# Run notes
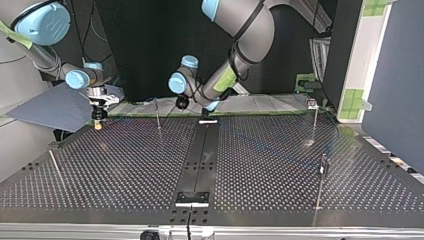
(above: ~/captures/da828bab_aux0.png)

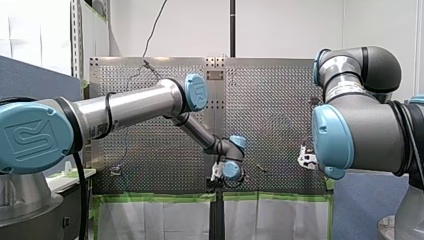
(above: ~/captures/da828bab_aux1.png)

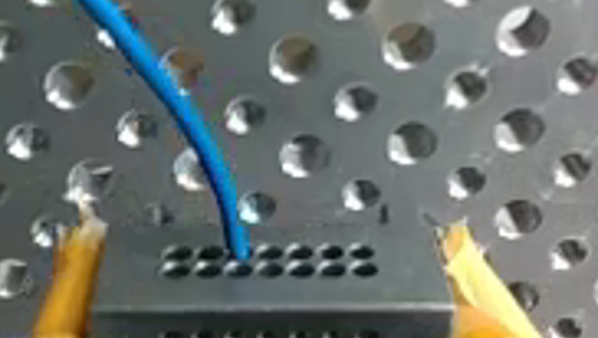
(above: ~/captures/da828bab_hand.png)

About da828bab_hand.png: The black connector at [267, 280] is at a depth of 117 millimetres.
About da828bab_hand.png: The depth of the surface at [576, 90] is 182 millimetres.
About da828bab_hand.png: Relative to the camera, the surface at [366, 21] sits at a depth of 172 millimetres.
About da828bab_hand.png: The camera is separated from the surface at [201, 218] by 190 millimetres.
